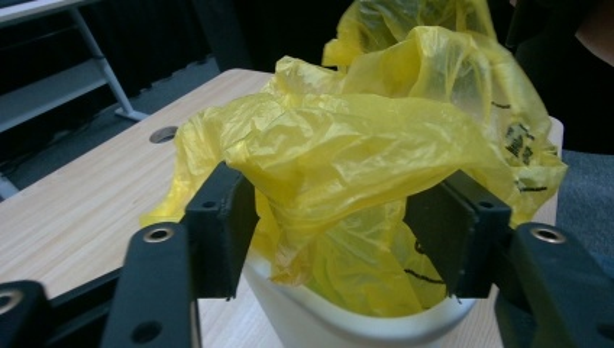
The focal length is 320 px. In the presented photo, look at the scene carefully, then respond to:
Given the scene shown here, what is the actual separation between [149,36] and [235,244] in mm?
2630

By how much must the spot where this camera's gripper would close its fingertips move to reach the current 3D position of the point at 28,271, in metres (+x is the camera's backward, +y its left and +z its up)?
(-0.209, 0.297, -0.098)

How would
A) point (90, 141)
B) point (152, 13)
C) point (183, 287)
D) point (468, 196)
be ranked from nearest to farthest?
1. point (183, 287)
2. point (468, 196)
3. point (90, 141)
4. point (152, 13)

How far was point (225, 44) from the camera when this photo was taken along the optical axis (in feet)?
5.118

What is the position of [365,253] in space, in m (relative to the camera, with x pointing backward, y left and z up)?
(-0.107, -0.020, -0.027)

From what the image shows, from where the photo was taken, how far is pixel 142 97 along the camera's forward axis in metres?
2.244

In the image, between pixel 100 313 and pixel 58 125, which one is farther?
pixel 58 125

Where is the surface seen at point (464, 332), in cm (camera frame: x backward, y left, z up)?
(-23.0, -11.6, -11.7)

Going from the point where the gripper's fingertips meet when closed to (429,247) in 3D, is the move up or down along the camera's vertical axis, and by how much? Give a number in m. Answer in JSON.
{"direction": "down", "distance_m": 0.019}

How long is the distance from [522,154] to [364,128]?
8.4cm

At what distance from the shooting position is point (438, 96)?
100 millimetres

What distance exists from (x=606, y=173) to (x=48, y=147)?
272.8cm

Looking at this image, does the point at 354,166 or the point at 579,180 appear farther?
the point at 579,180

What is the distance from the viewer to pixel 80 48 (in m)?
1.837

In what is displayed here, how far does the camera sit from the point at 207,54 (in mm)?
2718

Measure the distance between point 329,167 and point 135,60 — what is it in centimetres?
255.1

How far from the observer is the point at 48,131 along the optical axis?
1.851 metres

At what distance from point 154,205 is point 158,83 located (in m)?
2.367

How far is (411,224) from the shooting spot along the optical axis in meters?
0.101

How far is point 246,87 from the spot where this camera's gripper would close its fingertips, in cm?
53.5

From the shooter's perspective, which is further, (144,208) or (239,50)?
(239,50)

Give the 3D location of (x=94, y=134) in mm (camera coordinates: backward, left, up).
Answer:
(-1926, 1310, 248)

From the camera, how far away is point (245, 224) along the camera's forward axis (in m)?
0.089

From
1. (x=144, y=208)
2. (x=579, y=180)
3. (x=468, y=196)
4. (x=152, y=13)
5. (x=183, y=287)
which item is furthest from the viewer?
(x=152, y=13)

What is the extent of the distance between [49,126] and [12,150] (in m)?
0.220

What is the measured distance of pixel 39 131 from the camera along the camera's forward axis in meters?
1.813

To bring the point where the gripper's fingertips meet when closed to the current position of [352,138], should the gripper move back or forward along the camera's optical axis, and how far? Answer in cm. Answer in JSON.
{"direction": "back", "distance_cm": 3.0}
